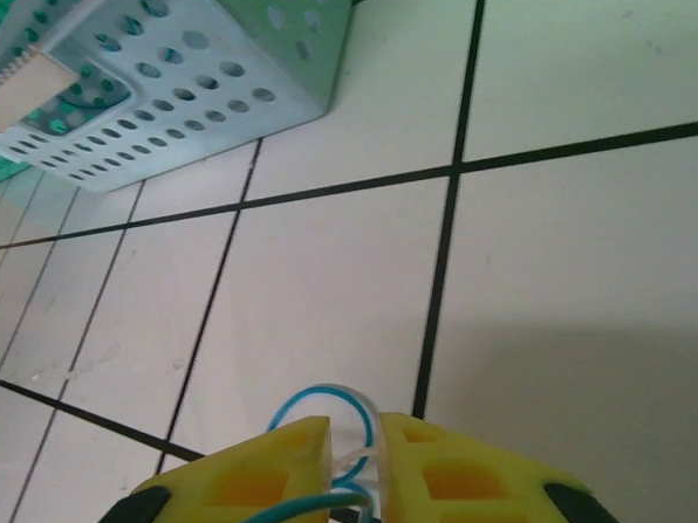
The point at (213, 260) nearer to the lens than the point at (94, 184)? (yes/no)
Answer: Yes.
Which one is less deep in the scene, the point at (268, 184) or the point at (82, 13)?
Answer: The point at (82, 13).
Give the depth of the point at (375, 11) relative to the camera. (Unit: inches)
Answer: 8 inches.
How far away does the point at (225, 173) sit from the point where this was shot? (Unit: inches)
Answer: 9 inches.
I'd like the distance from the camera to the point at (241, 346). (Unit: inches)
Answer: 6 inches.
